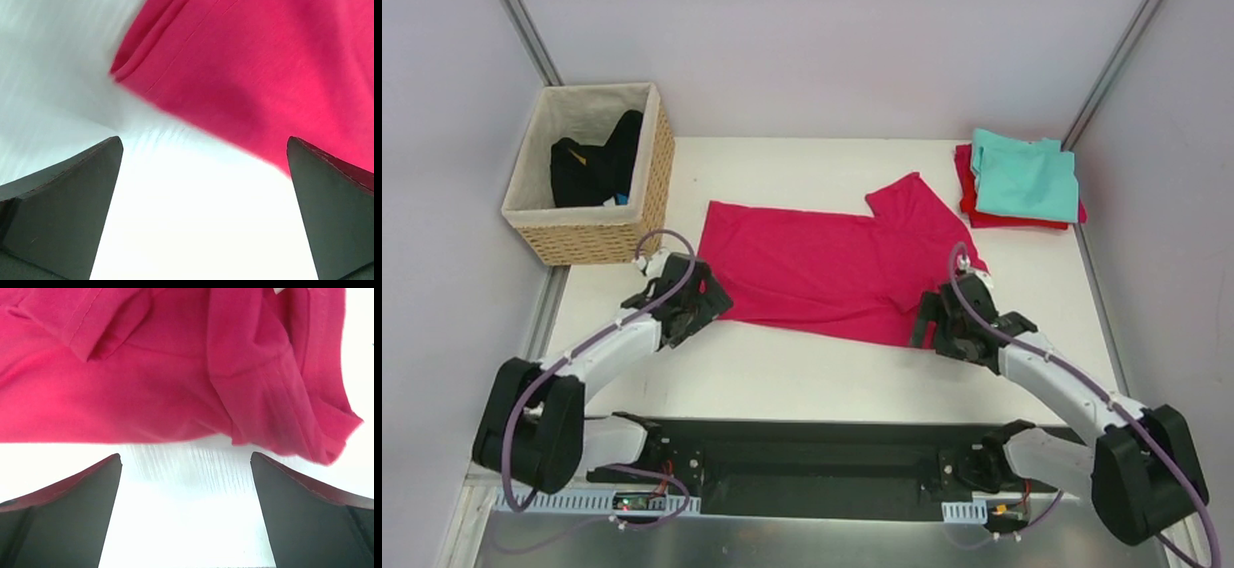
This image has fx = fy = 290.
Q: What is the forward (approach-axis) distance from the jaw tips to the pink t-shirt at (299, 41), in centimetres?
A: 6.1 centimeters
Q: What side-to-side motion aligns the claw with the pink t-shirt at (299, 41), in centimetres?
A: right 5.9 centimeters
